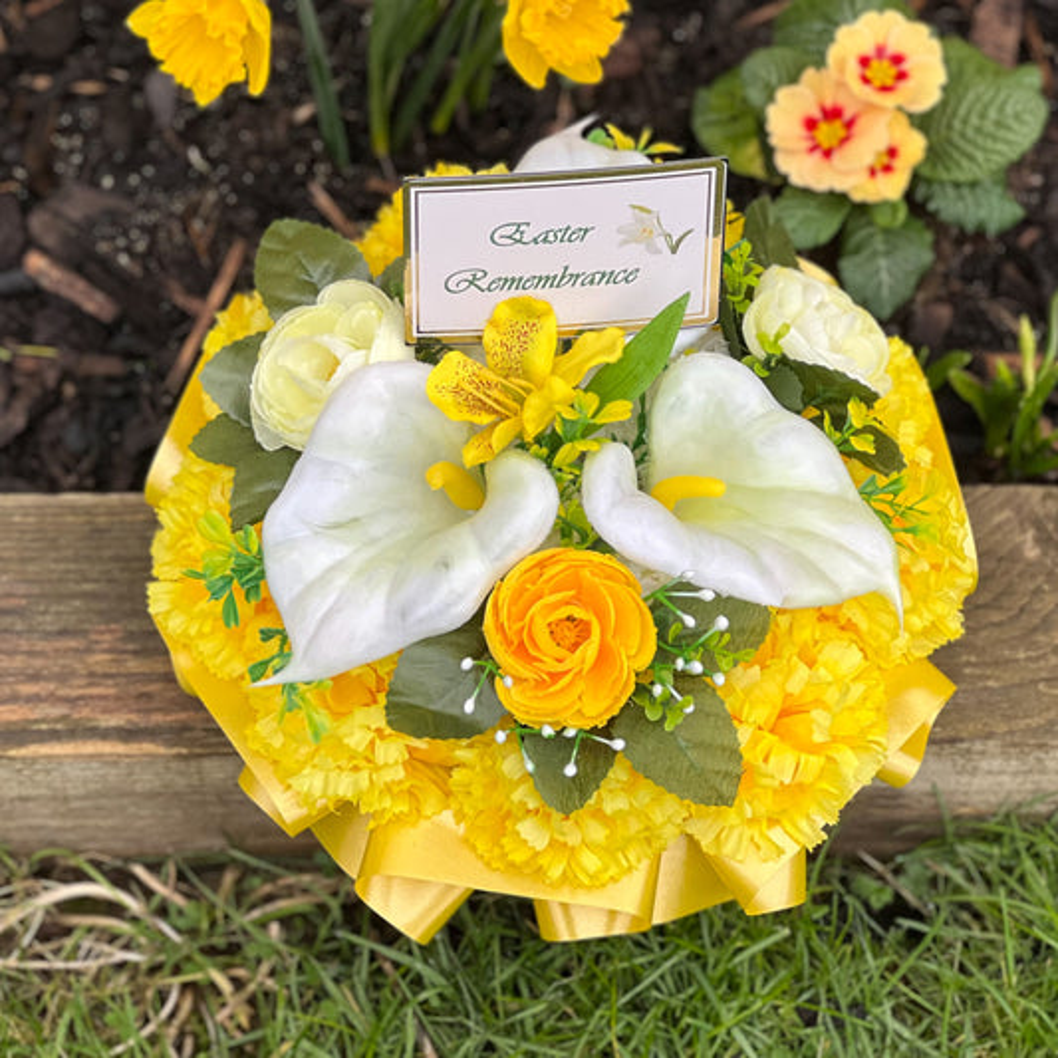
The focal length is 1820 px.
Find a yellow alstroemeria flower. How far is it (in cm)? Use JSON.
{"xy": [517, 376], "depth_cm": 50.8}
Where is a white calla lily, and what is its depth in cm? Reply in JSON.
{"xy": [739, 497], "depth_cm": 51.7}
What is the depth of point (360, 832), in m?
0.590
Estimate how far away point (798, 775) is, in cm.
54.3
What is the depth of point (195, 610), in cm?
57.0
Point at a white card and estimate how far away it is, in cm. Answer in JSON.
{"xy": [564, 247], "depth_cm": 53.5}
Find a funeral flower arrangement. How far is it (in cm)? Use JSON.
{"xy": [558, 582], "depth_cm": 49.5}
